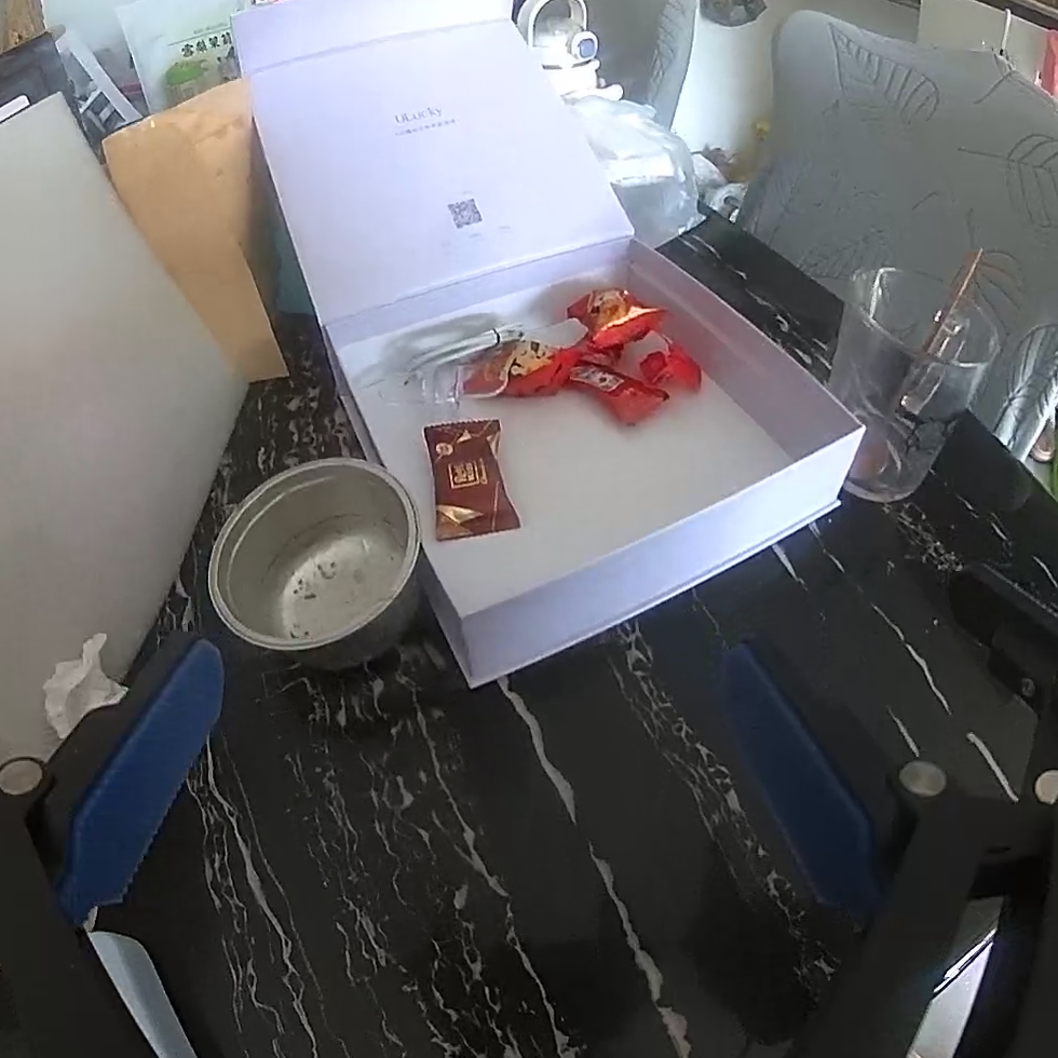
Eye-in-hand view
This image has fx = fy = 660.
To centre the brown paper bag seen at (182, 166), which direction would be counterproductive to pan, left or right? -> Right
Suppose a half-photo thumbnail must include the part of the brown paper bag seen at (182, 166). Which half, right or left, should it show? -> Left
